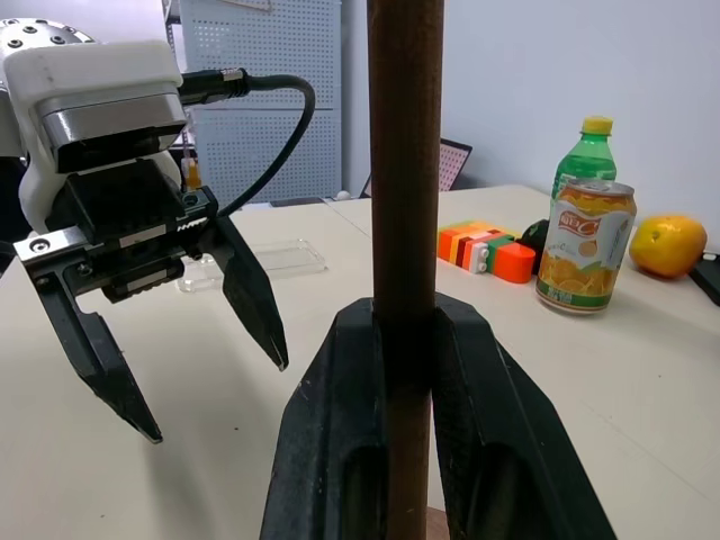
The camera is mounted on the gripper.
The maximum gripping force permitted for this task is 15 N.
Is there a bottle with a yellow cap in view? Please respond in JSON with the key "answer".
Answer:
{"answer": "yes"}
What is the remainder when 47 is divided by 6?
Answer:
The remainder when 47 is divided by 6 is 5.
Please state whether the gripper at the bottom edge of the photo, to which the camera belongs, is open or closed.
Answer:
Closed around an object.
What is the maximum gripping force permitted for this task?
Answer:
The maximum gripping force permitted is 15 N.
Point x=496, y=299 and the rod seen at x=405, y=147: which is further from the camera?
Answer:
Point x=496, y=299
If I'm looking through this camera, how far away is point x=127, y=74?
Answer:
About 13.7 cm
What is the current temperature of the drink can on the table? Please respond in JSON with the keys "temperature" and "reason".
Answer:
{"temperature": null, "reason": "The temperature of the can cannot be determined from a photo."}
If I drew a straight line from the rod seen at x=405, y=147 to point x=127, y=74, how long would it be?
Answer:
About 10.9 cm
